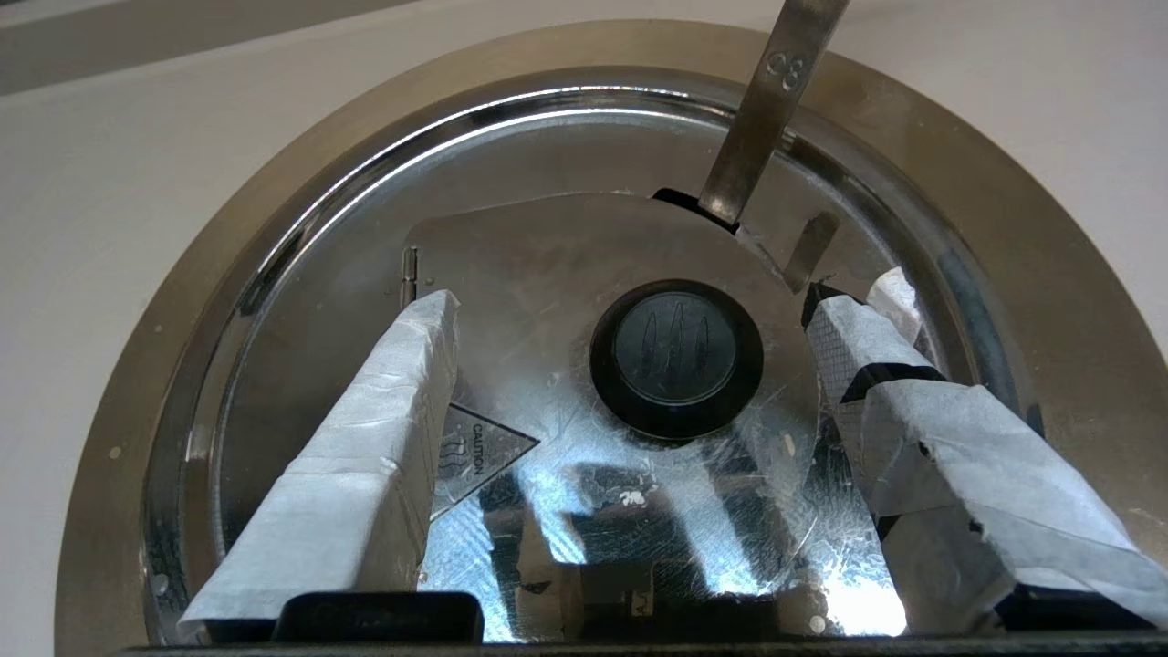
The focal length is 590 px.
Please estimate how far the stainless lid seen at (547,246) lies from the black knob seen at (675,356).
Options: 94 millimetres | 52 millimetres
52 millimetres

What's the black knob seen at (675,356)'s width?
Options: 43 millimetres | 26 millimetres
43 millimetres

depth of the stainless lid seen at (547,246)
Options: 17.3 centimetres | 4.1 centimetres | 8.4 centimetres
17.3 centimetres

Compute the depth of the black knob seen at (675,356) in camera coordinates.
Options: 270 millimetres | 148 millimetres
148 millimetres

